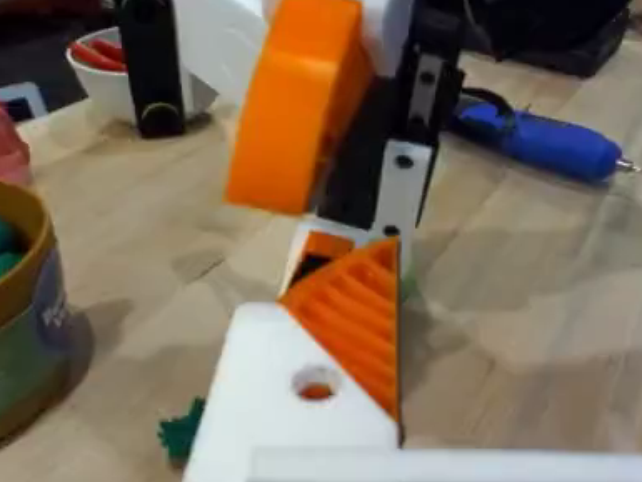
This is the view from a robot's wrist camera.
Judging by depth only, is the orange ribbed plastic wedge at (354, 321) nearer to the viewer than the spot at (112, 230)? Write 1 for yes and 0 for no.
1
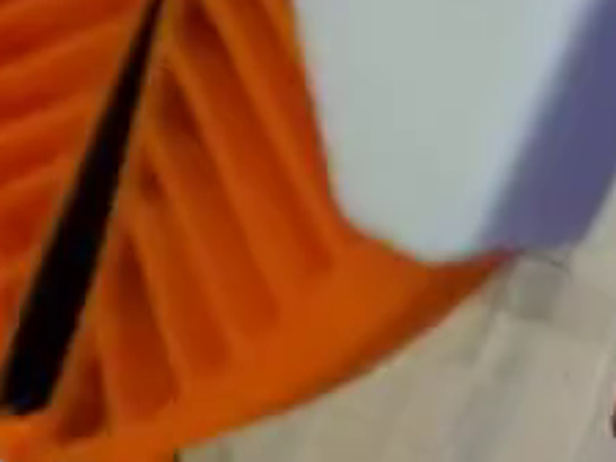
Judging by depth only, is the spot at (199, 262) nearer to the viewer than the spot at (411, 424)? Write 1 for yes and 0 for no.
1
